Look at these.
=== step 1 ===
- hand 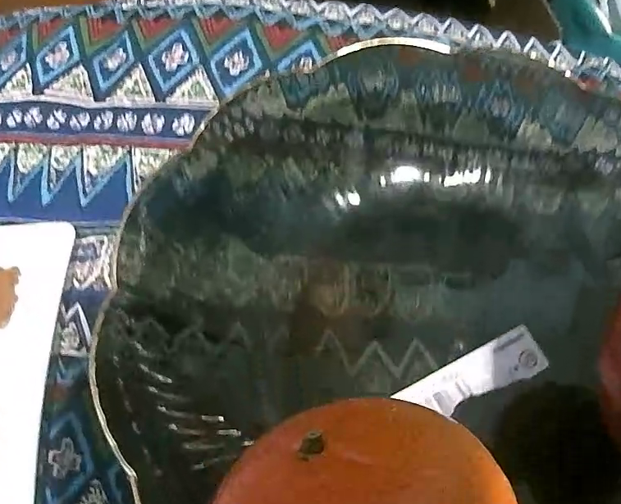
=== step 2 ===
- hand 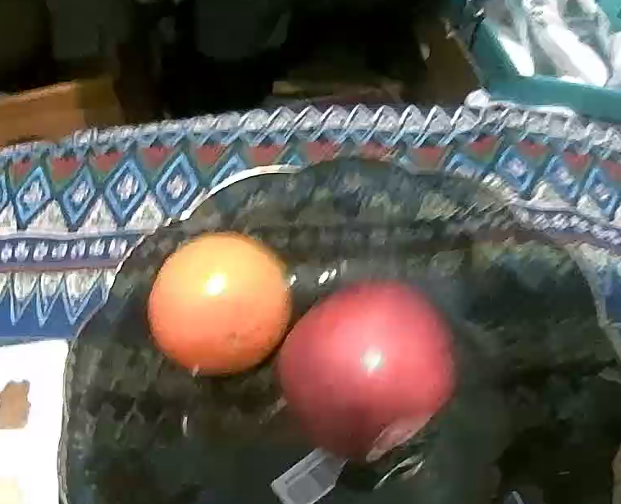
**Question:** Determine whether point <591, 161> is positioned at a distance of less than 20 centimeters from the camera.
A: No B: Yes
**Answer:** A

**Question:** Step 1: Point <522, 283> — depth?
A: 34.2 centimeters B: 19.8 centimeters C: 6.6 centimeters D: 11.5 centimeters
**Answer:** B

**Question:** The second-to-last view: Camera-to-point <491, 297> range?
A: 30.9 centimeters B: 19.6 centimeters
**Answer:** B

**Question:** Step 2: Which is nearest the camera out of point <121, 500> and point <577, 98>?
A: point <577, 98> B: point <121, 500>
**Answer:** B

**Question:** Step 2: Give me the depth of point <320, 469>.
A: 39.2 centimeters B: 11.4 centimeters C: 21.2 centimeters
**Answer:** C

